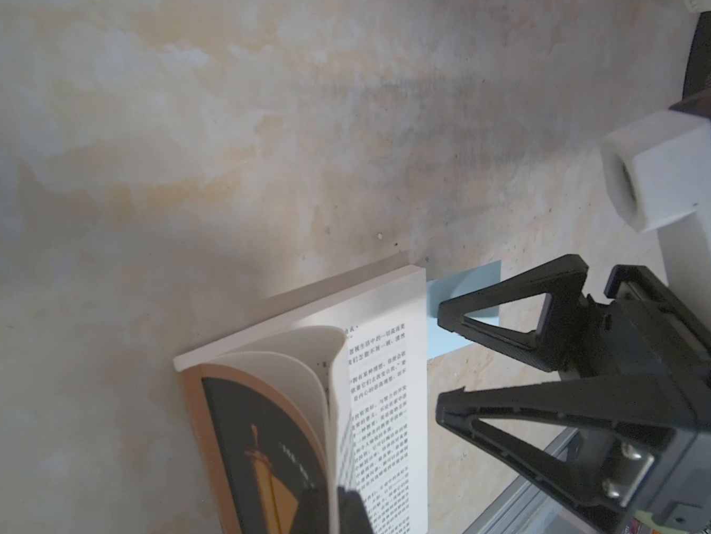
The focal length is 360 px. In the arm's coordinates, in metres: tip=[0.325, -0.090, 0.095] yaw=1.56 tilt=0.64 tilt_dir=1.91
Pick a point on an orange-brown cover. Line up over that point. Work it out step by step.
Orange-brown cover: at (239, 445)
Going straight down, the gripper lands at: (228, 389)
Offset right in the image ~ 0.001 m
Offset up in the image ~ -0.021 m
Image right, in the arm's axes = (cos(yaw), sin(yaw)) = (cos(1.56), sin(1.56)) = (0.011, 1.000)
Image up, in the arm's axes = (-sin(yaw), cos(yaw)) = (-1.000, 0.011)
Move = offset right * image right + offset up * image up = 0.001 * (0.011, 1.000) + (-0.021) * (-1.000, 0.011) = (0.021, 0.001) m
Target = tip + move = (0.325, -0.090) + (0.021, 0.001) = (0.346, -0.089) m
Length of the move = sqrt(0.021**2 + 0.001**2) = 0.021 m
Lined up to begin with (within 0.02 m)? 0.021 >= 0.02, so no
